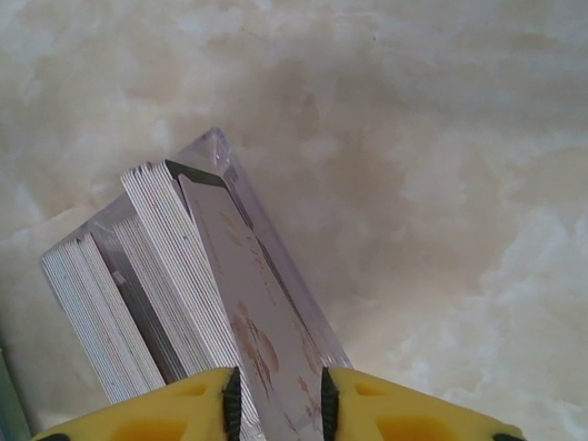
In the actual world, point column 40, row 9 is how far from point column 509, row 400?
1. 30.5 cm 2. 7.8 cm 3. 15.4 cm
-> 1.
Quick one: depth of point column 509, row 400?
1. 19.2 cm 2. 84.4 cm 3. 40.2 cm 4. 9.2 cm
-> 1.
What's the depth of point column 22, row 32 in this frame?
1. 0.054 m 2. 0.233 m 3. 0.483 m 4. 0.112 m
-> 2.
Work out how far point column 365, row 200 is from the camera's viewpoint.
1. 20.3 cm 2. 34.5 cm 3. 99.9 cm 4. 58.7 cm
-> 1.
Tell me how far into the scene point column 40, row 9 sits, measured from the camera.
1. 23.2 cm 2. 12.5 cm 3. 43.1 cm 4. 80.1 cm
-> 1.
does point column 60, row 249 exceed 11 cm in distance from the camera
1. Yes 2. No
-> 1.
